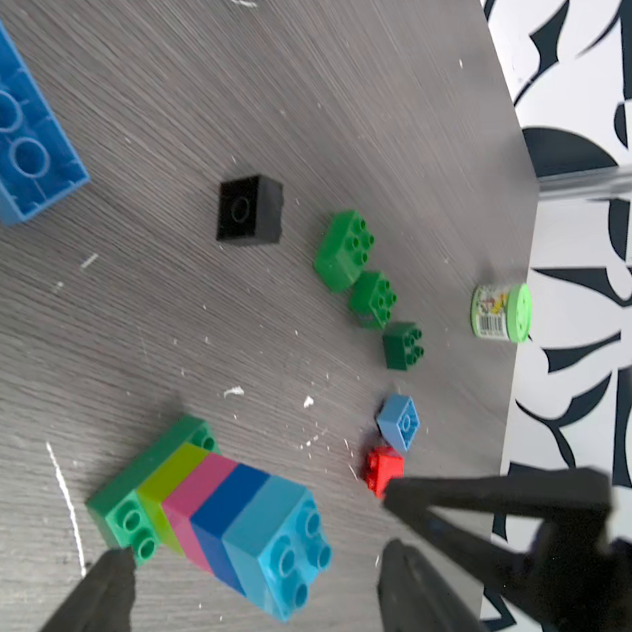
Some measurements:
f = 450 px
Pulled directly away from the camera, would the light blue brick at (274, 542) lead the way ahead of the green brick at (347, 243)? No.
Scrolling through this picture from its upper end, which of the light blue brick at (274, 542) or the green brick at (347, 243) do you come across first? The green brick.
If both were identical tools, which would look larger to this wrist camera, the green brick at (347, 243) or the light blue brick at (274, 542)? The light blue brick.
